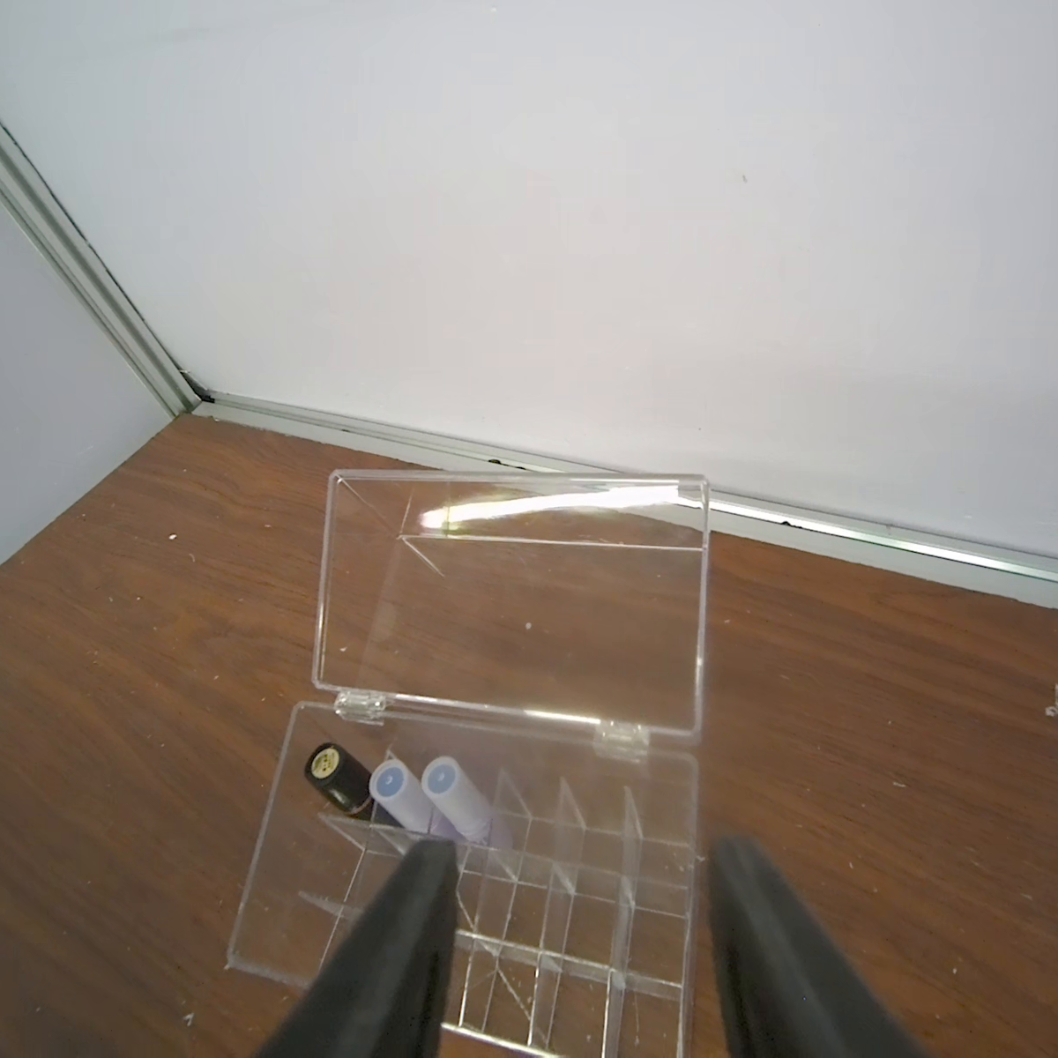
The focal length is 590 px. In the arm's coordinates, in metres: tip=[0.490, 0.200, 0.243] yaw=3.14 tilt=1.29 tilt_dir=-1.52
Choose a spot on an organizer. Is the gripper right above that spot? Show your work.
Organizer: at (512, 592)
Spot straight below the gripper: below the image
Offset right in the image ≈ -0.067 m
Offset up in the image ≈ 0.246 m
Image right, in the arm's axes = (cos(yaw), sin(yaw)) = (cos(3.14), sin(3.14)) = (-1.000, 0.002)
Image up, in the arm's axes = (-sin(yaw), cos(yaw)) = (-0.002, -1.000)
Move = offset right * image right + offset up * image up = -0.067 * (-1.000, 0.002) + 0.246 * (-0.002, -1.000) = (0.067, -0.246) m
Target = tip + move = (0.490, 0.200) + (0.067, -0.246) = (0.557, -0.046) m
Distance to move = sqrt(0.067^2 + (-0.246)^2) = 0.255 m
Lined up (within 0.02 m)? 0.255 >= 0.02, so no
